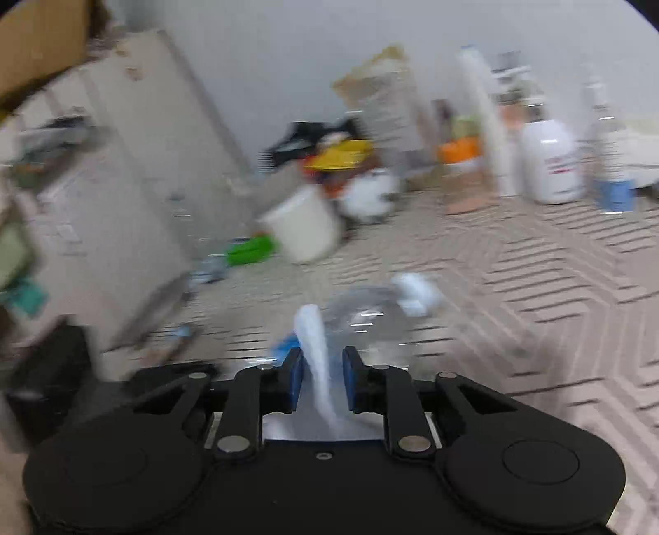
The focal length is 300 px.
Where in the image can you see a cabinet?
[123,164]

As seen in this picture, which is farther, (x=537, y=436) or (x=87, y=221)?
(x=87, y=221)

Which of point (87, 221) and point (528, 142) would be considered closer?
point (528, 142)

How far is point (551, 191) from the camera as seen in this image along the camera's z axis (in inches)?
9.05

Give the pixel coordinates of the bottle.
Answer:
[370, 313]

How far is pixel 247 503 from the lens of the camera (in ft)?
0.137

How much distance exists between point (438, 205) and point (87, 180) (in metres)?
1.102

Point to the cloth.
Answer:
(317,349)

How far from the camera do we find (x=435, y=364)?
0.605ft

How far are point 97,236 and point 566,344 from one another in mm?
1204

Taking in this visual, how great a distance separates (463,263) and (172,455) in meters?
0.261

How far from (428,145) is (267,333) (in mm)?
331

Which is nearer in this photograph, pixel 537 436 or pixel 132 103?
pixel 537 436

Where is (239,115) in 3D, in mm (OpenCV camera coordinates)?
(-295, -610, 937)

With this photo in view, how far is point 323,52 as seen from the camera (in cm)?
54.5

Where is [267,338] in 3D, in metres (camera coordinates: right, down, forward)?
(-0.059, 0.056, 0.325)

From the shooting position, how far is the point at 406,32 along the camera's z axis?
0.380 meters

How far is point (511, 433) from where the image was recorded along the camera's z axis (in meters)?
0.053

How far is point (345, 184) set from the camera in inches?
19.48

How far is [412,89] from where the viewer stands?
342mm
